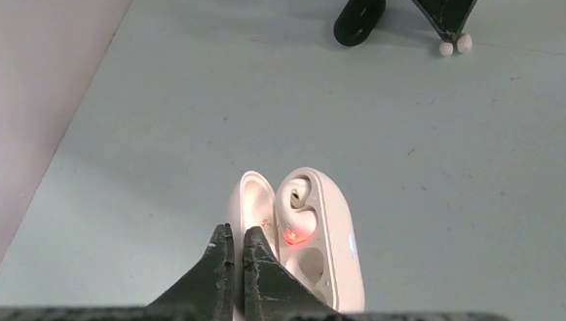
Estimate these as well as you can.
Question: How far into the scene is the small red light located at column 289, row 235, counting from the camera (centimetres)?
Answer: Approx. 15.2 cm

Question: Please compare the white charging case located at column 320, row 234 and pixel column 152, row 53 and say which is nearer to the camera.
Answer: The white charging case located at column 320, row 234

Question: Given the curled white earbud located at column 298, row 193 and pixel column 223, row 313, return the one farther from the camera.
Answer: The curled white earbud located at column 298, row 193

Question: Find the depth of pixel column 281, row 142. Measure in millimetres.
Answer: Approx. 461 mm

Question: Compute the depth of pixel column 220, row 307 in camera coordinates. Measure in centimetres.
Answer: Approx. 7.8 cm

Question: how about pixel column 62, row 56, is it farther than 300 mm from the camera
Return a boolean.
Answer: True

